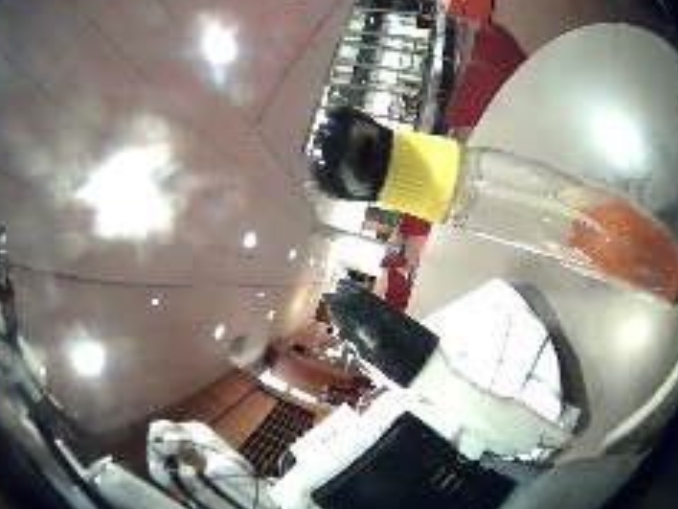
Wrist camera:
<question>Verify: the spot at pixel (521, 263) has smaller depth from the camera than the spot at pixel (188, 145). True or false?</question>
<answer>True.</answer>
<question>Estimate, in the real 3D scene, the distance from the spot at pixel (512, 113) to the spot at pixel (211, 194). (in centimeters) Digits only.</question>
<answer>307</answer>
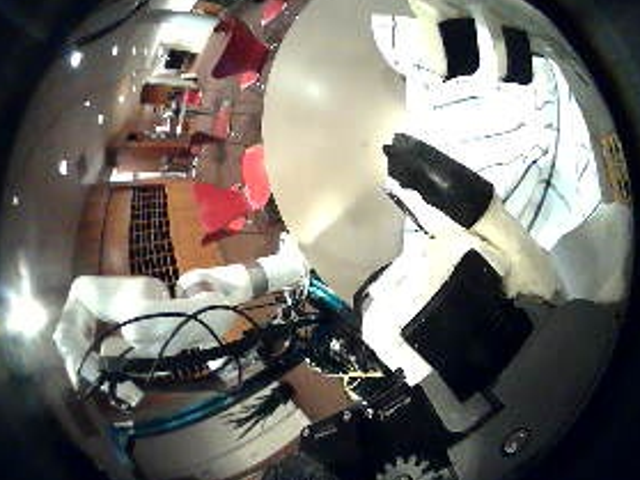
<question>Verify: the spot at pixel (219, 290) has smaller depth from the camera than the spot at pixel (264, 115). True or false?</question>
<answer>True.</answer>
<question>Estimate, in the real 3D scene, the distance from the spot at pixel (219, 290) to the spot at pixel (170, 258). (in centimeters) Digits only.</question>
<answer>312</answer>
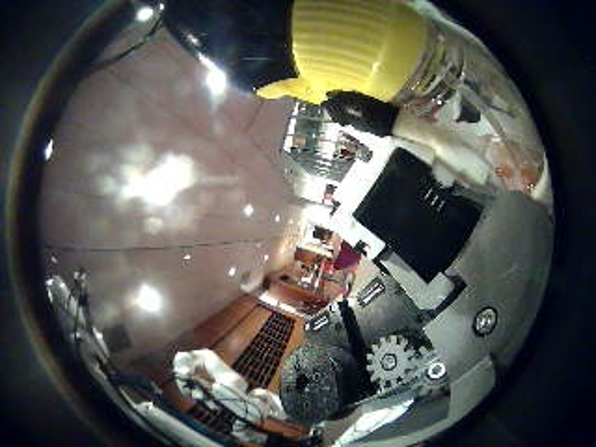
<question>Verify: the spot at pixel (233, 259) has smaller depth from the camera than the spot at pixel (265, 349). True or false?</question>
<answer>False.</answer>
<question>Estimate, in the real 3D scene, the distance from the spot at pixel (265, 338) to the spot at pixel (270, 313). (in centimeters) Digits only.</question>
<answer>106</answer>
